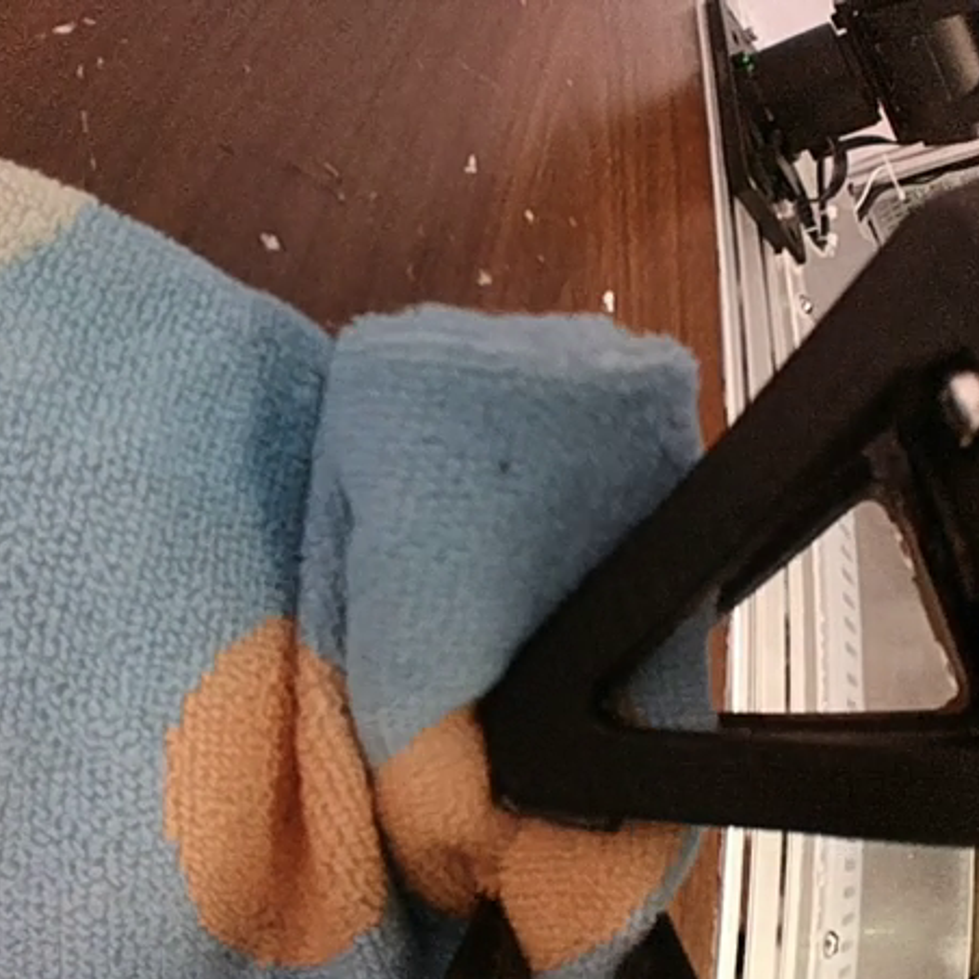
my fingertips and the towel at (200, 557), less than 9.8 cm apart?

Yes.

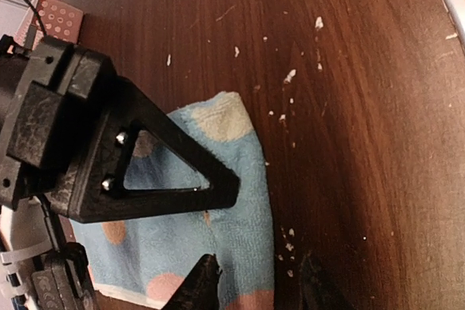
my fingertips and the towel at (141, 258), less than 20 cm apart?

Yes.

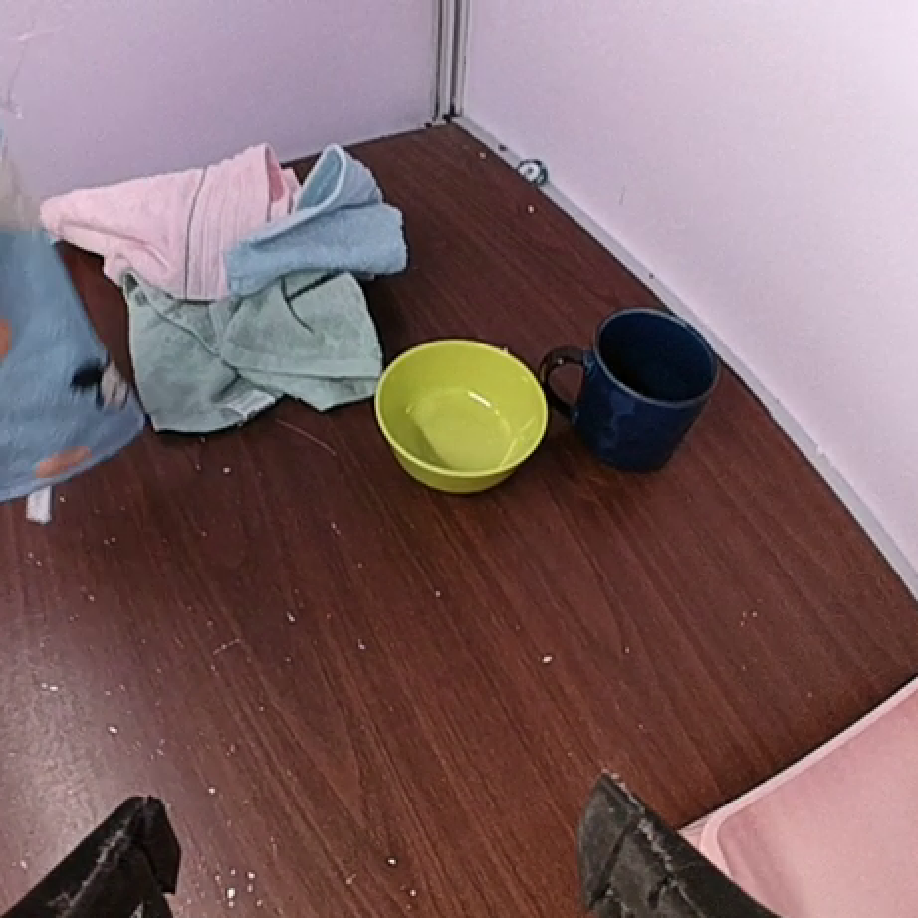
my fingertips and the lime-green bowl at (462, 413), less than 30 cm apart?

No.

